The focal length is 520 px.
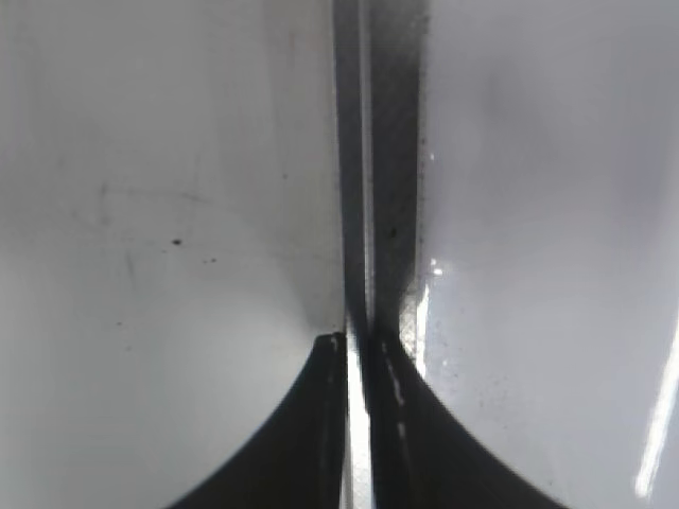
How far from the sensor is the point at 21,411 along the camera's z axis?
0.436ft

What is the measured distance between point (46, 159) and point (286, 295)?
5.6 cm

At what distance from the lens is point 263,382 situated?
0.13 meters

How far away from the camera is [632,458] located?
0.462 ft

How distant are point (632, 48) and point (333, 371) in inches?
3.26

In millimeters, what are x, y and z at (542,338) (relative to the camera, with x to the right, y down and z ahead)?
(48, 24, 125)

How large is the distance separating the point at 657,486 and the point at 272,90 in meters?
0.15

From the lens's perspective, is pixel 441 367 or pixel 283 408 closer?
pixel 283 408

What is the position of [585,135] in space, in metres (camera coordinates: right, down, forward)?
(0.049, -0.020, 0.105)

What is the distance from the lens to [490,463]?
0.07 m

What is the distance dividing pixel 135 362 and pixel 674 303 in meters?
0.13

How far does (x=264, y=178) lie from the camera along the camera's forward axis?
0.11m

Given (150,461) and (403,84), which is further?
(150,461)

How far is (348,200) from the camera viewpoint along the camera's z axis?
10.8 centimetres

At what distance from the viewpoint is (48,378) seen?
0.418 ft

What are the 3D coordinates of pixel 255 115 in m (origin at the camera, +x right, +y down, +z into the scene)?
(-0.016, -0.024, 0.101)

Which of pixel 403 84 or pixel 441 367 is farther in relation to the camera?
pixel 441 367

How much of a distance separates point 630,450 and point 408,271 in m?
0.08

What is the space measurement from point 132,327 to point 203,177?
1.62 inches

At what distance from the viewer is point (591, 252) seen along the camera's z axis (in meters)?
0.12

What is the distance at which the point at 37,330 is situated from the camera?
4.81 inches
